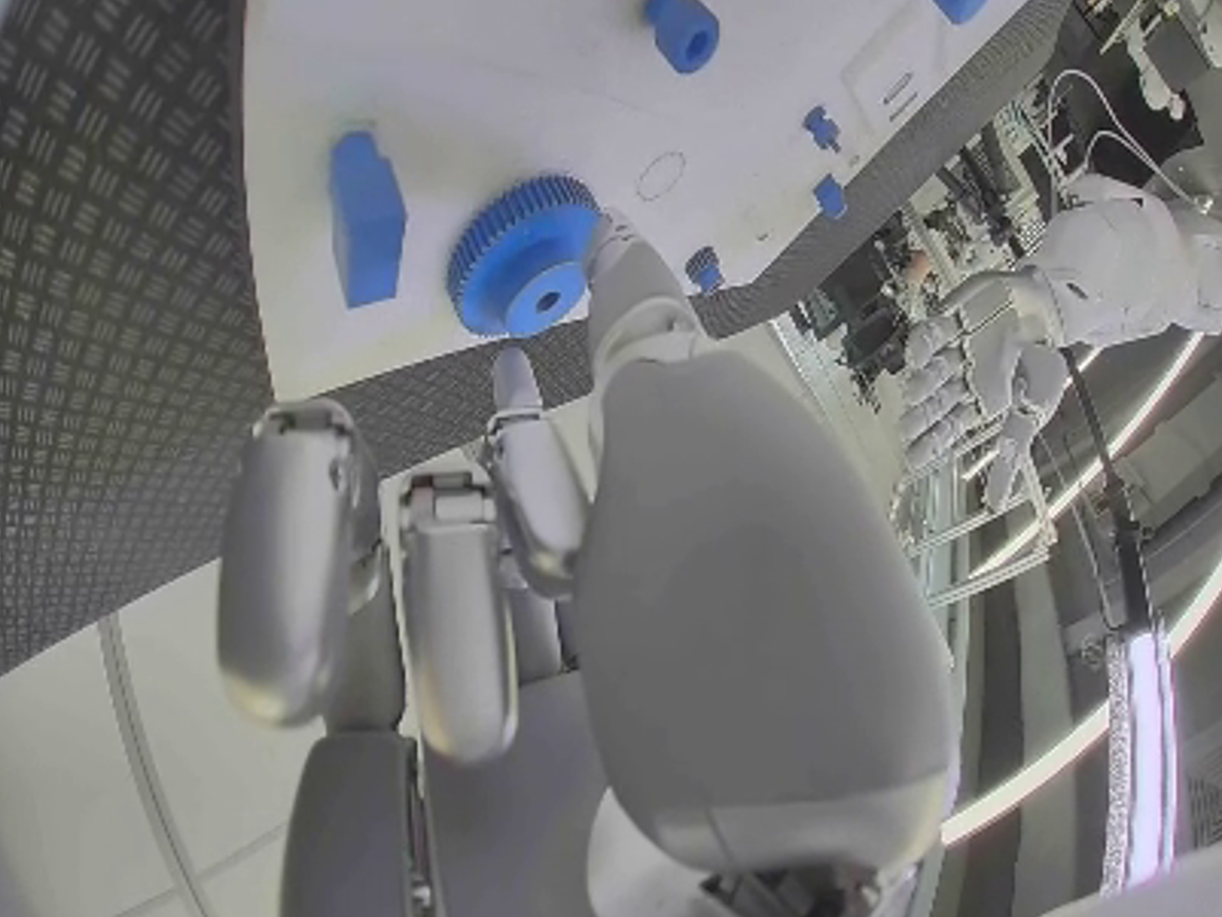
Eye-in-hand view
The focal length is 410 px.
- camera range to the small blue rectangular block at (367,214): 6.6cm
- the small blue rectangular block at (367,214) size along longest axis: 3.1cm
